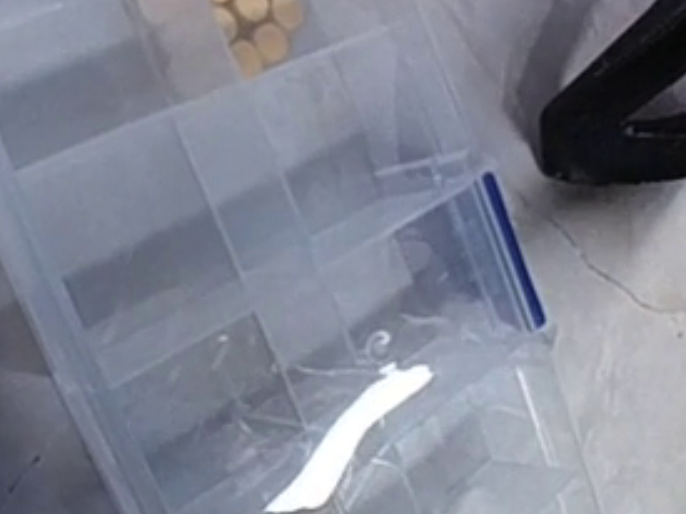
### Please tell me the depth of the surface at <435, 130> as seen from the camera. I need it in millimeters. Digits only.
149

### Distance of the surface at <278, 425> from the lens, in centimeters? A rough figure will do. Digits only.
13

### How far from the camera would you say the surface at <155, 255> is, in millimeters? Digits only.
117

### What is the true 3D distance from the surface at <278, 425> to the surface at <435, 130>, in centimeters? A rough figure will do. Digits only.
6

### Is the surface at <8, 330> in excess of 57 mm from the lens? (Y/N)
Y

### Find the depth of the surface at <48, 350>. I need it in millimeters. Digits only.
108

